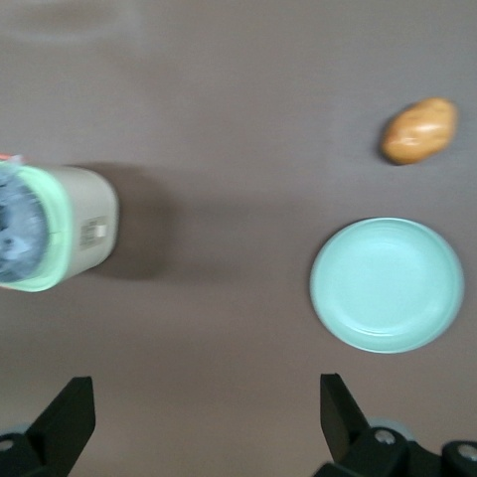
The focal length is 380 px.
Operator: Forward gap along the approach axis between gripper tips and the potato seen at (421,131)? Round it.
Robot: Still 34cm.
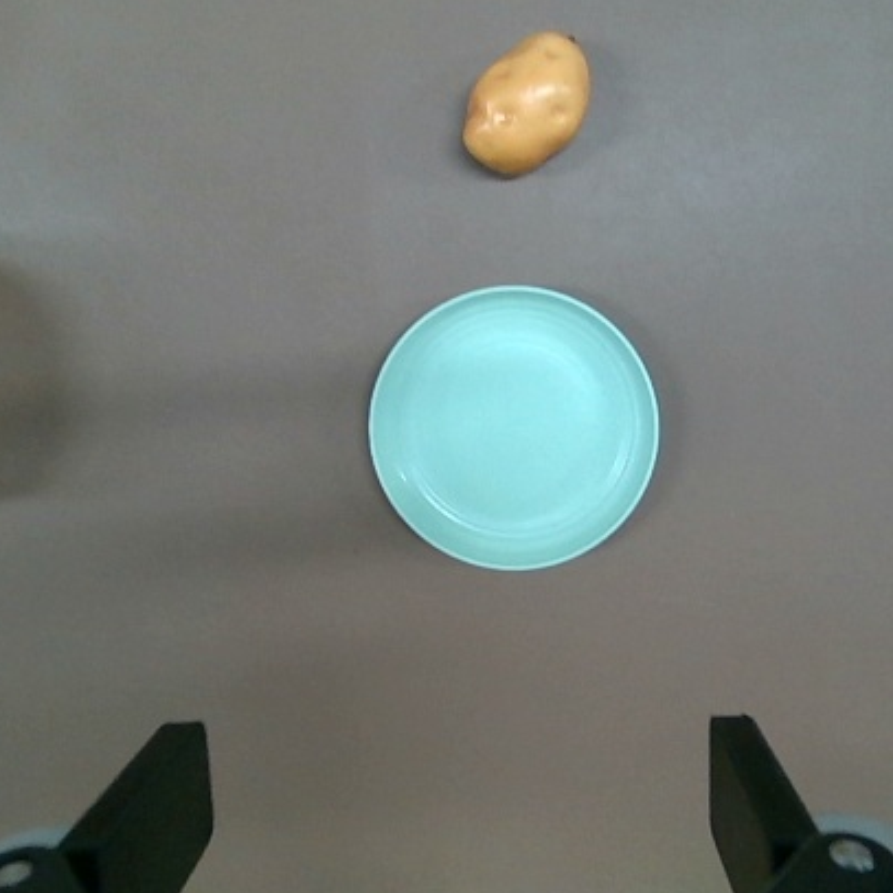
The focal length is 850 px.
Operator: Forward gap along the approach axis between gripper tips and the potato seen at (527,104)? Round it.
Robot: Still 39cm.
